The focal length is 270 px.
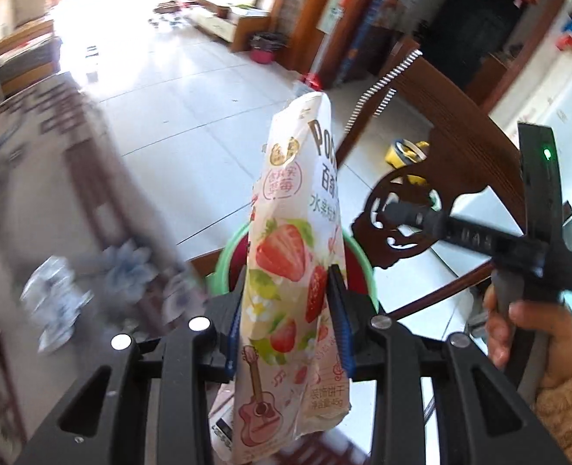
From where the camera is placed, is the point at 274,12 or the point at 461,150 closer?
the point at 461,150

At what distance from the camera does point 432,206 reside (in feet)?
1.42

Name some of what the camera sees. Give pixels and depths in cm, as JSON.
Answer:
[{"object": "pink strawberry Pocky packet", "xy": [290, 254], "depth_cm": 8.9}]

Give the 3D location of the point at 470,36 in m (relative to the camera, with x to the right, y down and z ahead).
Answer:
(2.315, -2.371, 2.032)

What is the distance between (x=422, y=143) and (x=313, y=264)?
2.13 metres

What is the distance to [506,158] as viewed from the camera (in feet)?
1.01

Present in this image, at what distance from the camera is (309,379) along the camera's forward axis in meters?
0.10

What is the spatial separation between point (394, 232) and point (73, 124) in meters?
0.61

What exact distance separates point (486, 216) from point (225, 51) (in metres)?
2.41

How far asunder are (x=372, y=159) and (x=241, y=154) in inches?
35.16

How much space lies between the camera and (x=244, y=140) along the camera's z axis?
4.724 feet

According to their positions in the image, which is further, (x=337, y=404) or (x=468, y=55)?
(x=468, y=55)

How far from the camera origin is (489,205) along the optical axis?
104.4cm

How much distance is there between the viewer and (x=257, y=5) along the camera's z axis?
74.76 inches

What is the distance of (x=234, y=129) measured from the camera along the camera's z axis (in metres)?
1.47

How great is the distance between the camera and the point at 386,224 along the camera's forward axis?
0.51 m

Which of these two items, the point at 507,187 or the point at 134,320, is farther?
the point at 507,187

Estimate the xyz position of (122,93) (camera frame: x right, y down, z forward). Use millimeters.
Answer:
(-1115, -898, 1370)
